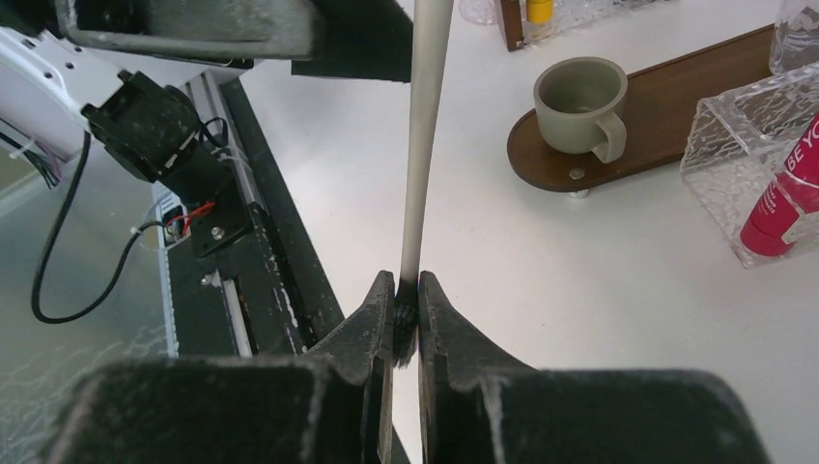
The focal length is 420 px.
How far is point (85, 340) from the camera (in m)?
0.441
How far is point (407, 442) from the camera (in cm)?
10.7
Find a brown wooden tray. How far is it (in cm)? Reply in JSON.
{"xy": [726, 67], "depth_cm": 34.3}
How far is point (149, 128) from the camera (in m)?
0.398
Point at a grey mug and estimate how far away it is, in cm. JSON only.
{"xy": [581, 87], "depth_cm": 33.8}
